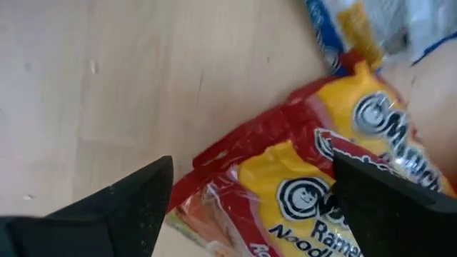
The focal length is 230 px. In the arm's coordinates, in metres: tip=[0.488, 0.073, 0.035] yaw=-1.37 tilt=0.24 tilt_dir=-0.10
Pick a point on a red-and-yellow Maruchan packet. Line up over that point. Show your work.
Red-and-yellow Maruchan packet: pixel (300, 185)
Spot straight below the gripper: (250, 168)
Error right in the image ≈ 0.021 m
Error up in the image ≈ -0.006 m
Image right, in the arm's axes = (cos(yaw), sin(yaw)) = (cos(-1.37), sin(-1.37)) = (0.199, -0.980)
Image up, in the arm's axes = (-sin(yaw), cos(yaw)) = (0.980, 0.199)
Move = error right × image right + error up × image up = 0.021 × (0.199, -0.980) + (-0.006) × (0.980, 0.199) = (-0.002, -0.022) m
New position = tip + move = (0.488, 0.073) + (-0.002, -0.022) = (0.486, 0.051) m
Length of the move = √((-0.002)² + (-0.022)²) = 0.022 m
Lined up to begin with (within 0.02 m)? 0.022 ≥ 0.02, so no
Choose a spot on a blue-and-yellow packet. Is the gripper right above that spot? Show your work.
Blue-and-yellow packet: pixel (364, 28)
Spot straight below the gripper: (250, 168)
Error right in the image ≈ 0.063 m
Error up in the image ≈ 0.069 m
Image right, in the arm's axes = (cos(yaw), sin(yaw)) = (cos(-1.37), sin(-1.37)) = (0.199, -0.980)
Image up, in the arm's axes = (-sin(yaw), cos(yaw)) = (0.980, 0.199)
Move = error right × image right + error up × image up = 0.063 × (0.199, -0.980) + 0.069 × (0.980, 0.199) = (0.080, -0.048) m
New position = tip + move = (0.488, 0.073) + (0.080, -0.048) = (0.568, 0.025) m
Length of the move = √(0.080² + (-0.048)²) = 0.093 m
Lined up (within 0.02 m)? 0.093 ≥ 0.02, so no
